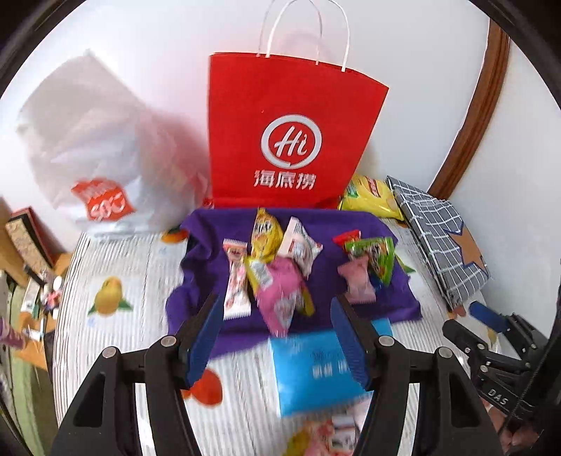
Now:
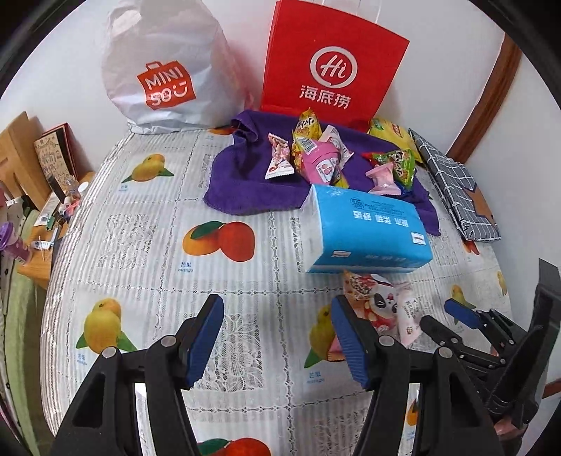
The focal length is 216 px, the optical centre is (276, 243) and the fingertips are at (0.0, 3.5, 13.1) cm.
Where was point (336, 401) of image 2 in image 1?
out of view
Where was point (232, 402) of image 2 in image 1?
out of view
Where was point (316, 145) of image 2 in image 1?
[272, 277]
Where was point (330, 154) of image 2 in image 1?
[288, 288]
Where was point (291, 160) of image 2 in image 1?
[248, 286]
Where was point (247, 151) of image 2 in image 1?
[198, 286]
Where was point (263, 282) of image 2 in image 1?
[234, 422]
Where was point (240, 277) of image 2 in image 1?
[214, 419]
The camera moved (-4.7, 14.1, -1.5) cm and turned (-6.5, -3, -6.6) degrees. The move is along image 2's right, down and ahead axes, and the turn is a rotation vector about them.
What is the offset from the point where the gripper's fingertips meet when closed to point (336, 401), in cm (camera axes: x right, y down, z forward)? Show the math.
Same point in image 1: out of view, so can't triangulate
Estimated depth: about 16.4 cm
Right of the camera: about 5.8 cm
Down from the camera: about 15.4 cm
Offset = (right, down, depth) - fingertips = (5.8, 15.4, 16.4) - (0.0, 3.5, 13.1) = (5.8, 11.9, 3.3) cm
Is that point where the fingertips would close? no
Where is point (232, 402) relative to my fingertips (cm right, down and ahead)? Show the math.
Same point in image 1: out of view, so can't triangulate
Estimated depth: about 15.2 cm
Right of the camera: about -4.0 cm
Down from the camera: about 14.2 cm
Offset = (right, down, depth) - fingertips = (-4.0, 14.2, 15.2) - (0.0, 3.5, 13.1) = (-4.0, 10.7, 2.1) cm
Is that point where the fingertips would close? no
